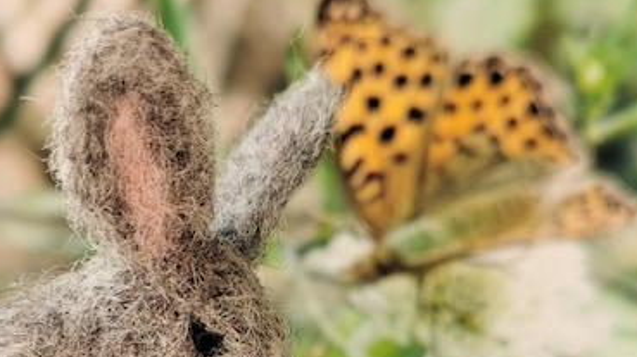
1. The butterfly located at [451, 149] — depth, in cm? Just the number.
18.5
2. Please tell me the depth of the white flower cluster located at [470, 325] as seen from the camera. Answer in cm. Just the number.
18.6
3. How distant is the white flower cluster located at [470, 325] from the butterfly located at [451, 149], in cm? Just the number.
1.7
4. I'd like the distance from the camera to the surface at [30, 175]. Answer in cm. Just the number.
23.2
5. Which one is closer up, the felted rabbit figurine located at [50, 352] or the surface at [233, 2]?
felted rabbit figurine located at [50, 352]
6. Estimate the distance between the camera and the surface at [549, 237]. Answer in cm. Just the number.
18.8
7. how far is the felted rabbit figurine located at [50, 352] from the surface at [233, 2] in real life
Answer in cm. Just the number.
9.4
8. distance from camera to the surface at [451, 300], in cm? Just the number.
18.6
